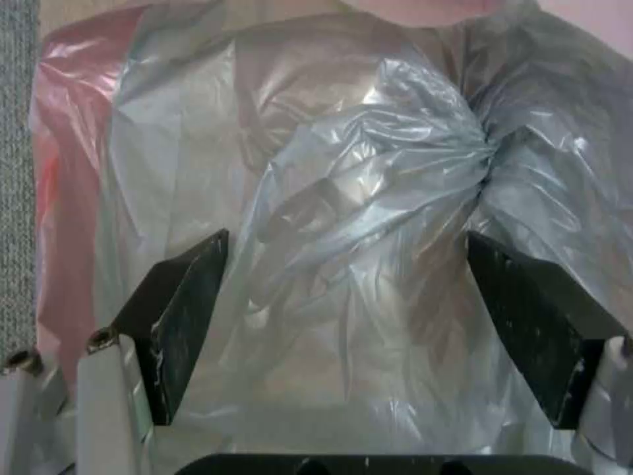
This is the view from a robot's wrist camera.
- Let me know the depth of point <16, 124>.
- Roughly 34.1 centimeters.
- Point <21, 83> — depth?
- Maybe 34.7 centimeters.
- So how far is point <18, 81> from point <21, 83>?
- Roughly 0.3 centimeters in a straight line.
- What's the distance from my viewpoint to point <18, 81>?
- Close to 34.7 centimeters.
